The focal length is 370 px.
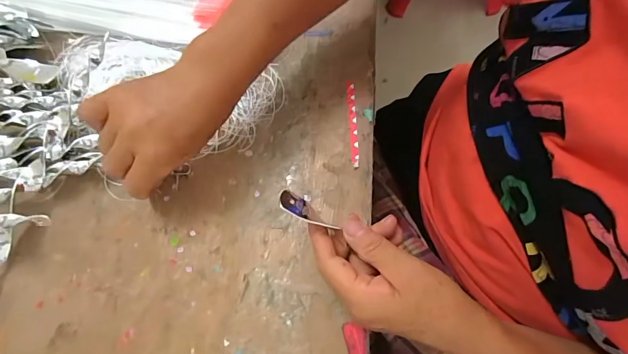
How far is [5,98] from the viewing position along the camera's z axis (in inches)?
14.89

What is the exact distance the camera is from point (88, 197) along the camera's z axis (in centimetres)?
34.9

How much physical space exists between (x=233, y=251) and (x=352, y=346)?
0.418 feet

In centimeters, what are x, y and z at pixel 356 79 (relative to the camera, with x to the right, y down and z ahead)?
(4.3, -9.8, 37.6)

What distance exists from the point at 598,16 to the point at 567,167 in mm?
96

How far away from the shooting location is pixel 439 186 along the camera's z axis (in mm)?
374

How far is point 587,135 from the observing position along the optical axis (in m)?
0.246

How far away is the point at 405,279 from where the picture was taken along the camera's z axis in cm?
25.1

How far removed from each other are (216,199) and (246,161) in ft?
0.147

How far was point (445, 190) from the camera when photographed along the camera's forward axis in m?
0.368

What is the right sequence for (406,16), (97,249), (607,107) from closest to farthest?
(607,107) < (97,249) < (406,16)

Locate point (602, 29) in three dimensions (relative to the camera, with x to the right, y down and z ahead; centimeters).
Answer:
(18.0, -9.2, 23.3)

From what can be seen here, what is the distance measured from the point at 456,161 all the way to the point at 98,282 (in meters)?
0.346

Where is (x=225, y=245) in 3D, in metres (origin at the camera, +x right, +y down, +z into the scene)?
(-0.078, 0.061, 0.326)

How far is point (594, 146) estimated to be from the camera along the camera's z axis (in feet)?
0.792

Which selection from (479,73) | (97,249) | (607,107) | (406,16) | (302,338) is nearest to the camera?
(607,107)

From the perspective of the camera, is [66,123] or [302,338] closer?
[302,338]

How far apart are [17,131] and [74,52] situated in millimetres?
101

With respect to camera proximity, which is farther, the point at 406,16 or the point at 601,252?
the point at 406,16

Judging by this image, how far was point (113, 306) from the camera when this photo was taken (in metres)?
0.315

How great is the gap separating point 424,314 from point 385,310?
2.5 cm

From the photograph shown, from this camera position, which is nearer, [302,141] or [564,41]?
[564,41]

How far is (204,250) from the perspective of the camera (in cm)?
32.6
